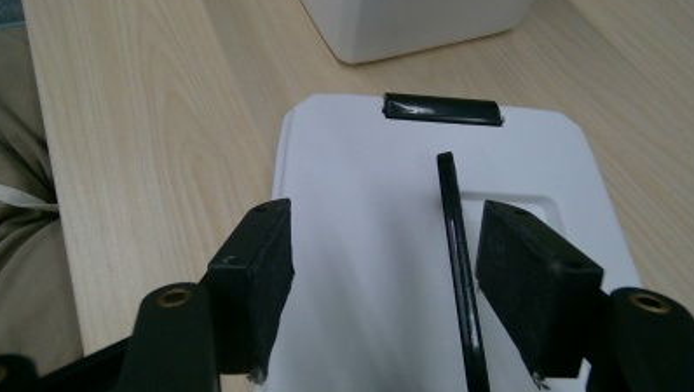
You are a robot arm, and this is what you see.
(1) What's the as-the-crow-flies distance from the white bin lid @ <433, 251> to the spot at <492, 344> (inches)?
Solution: About 1.8 inches apart.
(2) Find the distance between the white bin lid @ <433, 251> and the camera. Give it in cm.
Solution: Close to 17.9 centimetres.
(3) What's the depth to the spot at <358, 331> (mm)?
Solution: Close to 160 millimetres.
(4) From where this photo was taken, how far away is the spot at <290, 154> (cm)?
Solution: Maybe 19.5 centimetres.
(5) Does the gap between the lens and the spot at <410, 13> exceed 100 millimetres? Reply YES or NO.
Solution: YES
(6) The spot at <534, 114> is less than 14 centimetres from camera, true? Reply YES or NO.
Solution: NO
